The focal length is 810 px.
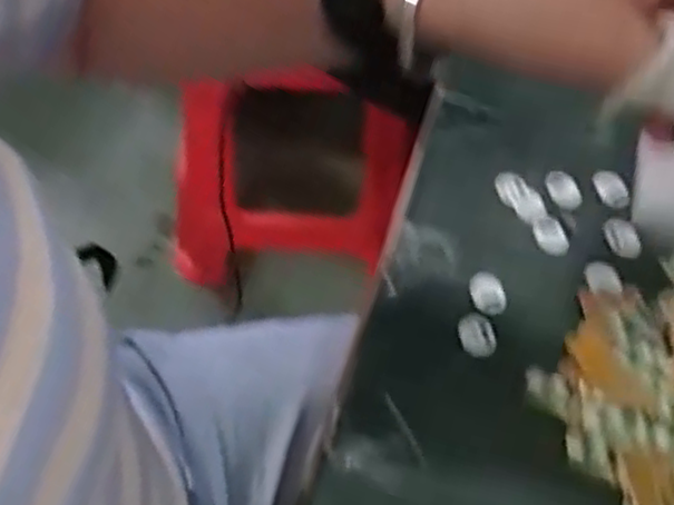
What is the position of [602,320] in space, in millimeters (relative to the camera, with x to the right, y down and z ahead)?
(127, 33, 391)

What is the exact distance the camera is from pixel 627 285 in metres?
0.401

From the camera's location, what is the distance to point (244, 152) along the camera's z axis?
145.3 centimetres

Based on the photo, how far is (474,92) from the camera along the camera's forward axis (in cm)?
44.8

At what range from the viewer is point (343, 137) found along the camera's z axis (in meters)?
1.273

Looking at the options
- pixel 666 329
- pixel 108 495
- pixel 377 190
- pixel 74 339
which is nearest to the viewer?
pixel 74 339

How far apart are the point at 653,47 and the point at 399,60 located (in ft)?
0.313

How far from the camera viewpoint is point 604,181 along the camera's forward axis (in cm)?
45.4

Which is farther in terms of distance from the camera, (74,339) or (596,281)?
(596,281)

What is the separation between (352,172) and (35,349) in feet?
3.591

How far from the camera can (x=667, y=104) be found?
0.952 ft

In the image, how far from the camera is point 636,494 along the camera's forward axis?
351 millimetres

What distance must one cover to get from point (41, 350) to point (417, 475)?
17.7 centimetres

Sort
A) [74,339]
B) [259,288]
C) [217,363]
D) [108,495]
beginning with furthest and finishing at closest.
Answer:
[259,288]
[217,363]
[108,495]
[74,339]

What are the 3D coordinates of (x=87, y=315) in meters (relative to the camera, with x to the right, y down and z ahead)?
(-0.079, 0.020, 0.256)

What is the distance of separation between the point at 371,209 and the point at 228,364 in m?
0.566

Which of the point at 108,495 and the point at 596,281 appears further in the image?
the point at 596,281

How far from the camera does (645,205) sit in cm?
38.5

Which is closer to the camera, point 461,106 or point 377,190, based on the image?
point 461,106

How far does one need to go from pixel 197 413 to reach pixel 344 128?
790 mm

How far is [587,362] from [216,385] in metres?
0.265

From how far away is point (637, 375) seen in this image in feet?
1.247

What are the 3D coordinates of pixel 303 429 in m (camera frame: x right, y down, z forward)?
(-0.022, 0.119, 0.542)
